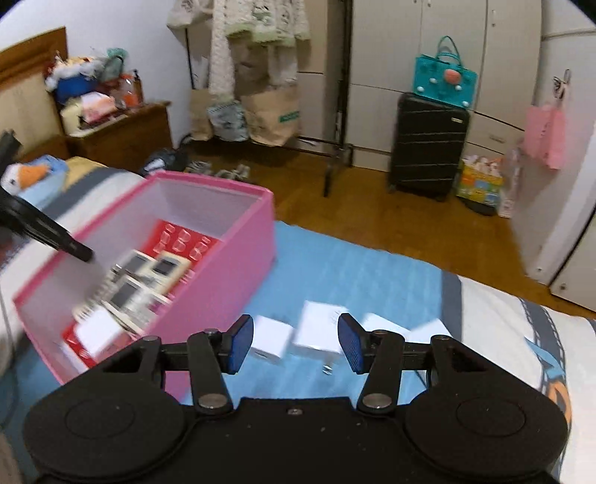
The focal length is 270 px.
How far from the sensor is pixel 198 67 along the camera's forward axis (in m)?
1.348

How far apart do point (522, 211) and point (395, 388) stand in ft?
5.311

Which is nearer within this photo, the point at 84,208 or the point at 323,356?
the point at 323,356

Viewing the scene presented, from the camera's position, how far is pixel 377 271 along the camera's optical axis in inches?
14.65

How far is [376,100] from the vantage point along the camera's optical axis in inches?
50.27

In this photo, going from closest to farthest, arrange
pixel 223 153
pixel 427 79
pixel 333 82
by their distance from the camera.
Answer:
pixel 427 79
pixel 333 82
pixel 223 153

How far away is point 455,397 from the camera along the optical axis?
52 millimetres

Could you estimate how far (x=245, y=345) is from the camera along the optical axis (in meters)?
0.116

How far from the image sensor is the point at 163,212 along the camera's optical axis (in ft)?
1.344

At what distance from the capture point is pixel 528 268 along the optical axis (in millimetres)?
960

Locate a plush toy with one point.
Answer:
(30, 175)

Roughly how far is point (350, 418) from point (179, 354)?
0.062 metres

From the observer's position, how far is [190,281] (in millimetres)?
213

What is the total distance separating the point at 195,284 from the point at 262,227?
116 millimetres

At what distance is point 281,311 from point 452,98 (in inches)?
51.05

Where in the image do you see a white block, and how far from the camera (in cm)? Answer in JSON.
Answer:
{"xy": [98, 331], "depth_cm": 25.0}

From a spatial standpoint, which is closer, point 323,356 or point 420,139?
point 323,356

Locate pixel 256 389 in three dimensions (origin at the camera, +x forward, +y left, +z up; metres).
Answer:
(0.252, 0.037, -0.128)

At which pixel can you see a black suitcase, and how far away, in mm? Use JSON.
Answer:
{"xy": [428, 145], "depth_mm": 1168}

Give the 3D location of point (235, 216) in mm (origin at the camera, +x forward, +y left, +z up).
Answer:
(363, 78, 58)
